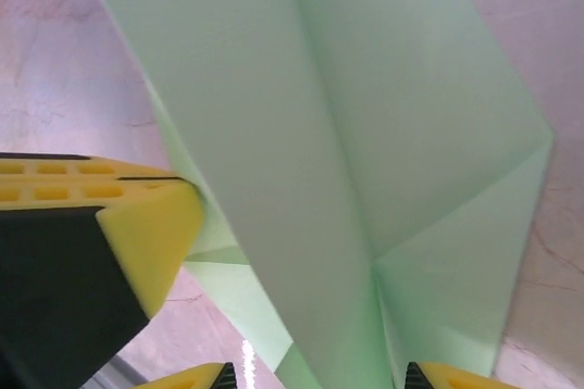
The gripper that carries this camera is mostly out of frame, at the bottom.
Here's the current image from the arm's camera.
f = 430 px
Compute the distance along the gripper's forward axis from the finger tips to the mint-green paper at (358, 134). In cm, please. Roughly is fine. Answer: 4 cm.
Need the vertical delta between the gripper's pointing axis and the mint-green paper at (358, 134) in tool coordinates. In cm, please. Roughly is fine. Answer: Up by 4 cm.
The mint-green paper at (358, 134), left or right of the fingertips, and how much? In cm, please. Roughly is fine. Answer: Right by 1 cm.
